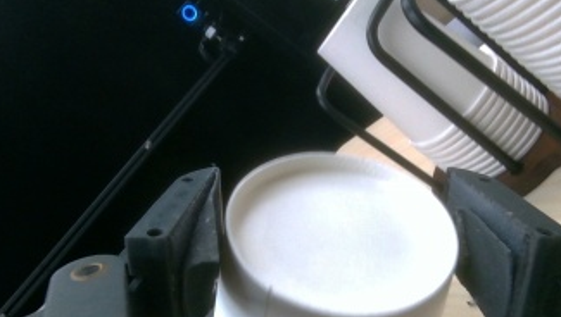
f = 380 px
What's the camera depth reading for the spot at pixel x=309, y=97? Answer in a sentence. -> It's roughly 120.5 cm from the lens.
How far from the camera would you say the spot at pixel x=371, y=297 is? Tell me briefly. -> Approximately 6.9 cm.
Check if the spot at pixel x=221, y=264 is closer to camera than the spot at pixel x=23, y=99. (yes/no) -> yes
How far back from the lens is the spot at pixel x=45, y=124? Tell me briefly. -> 83.2 cm.
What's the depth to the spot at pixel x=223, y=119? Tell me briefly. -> 105.7 cm.
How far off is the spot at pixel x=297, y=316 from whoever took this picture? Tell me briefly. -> Looks like 6.7 cm.
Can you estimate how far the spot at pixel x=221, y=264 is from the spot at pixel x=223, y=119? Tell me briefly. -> 99.4 cm
